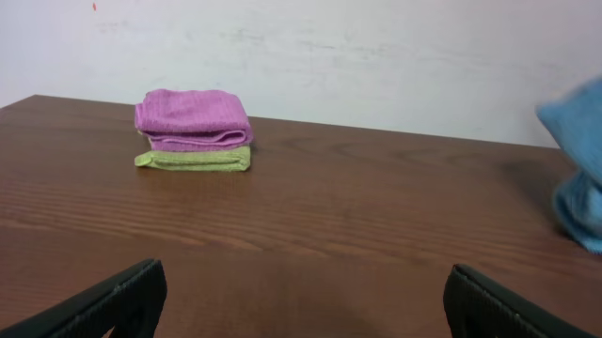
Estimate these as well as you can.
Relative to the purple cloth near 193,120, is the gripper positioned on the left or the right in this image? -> right
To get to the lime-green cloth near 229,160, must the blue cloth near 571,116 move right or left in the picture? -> left
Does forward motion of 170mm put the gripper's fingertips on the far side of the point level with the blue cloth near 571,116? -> no
